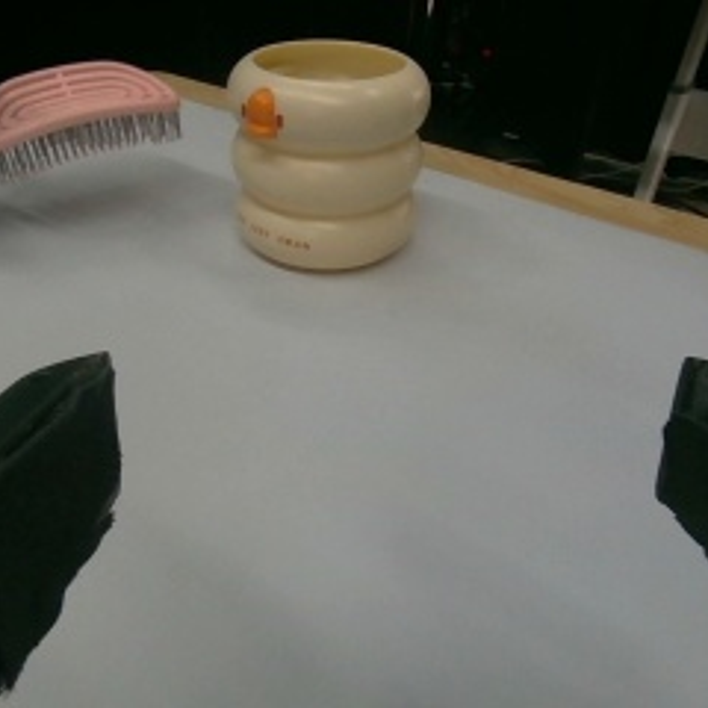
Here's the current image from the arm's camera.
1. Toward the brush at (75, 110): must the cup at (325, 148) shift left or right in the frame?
Left
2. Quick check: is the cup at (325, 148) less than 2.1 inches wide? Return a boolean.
False
